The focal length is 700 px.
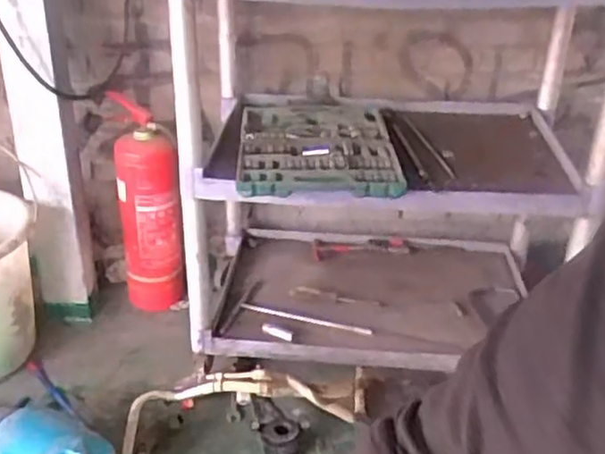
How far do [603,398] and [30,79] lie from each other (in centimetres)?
120.4

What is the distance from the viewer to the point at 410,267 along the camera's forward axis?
5.041 feet

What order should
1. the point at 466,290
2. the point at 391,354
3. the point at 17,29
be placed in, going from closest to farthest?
the point at 17,29
the point at 391,354
the point at 466,290

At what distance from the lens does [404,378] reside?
1394mm

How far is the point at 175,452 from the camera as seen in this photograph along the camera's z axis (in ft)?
3.868

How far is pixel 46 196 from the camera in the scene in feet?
4.477

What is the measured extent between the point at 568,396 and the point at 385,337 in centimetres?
115.1

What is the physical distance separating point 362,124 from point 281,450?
0.603 metres

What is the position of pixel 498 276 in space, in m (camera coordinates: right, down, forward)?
(0.416, 0.105, 1.497)

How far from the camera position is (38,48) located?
3.982 feet

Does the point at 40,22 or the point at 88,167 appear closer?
the point at 40,22

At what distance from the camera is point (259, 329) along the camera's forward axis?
1311 millimetres

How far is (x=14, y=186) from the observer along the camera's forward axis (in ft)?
5.250

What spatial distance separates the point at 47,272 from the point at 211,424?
1.517ft

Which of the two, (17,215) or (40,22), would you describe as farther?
(17,215)

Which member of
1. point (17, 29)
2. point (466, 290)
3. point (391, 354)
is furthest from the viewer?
point (466, 290)

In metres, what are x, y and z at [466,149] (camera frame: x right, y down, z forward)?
(0.305, -0.144, 1.313)

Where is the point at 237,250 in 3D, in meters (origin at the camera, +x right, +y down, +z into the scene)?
(-0.154, 0.056, 1.641)

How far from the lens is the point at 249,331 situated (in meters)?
1.309

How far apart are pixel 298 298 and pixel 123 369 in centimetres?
37.7

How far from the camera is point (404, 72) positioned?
1629 millimetres

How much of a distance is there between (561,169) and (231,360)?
0.703 meters

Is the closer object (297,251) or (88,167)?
(88,167)
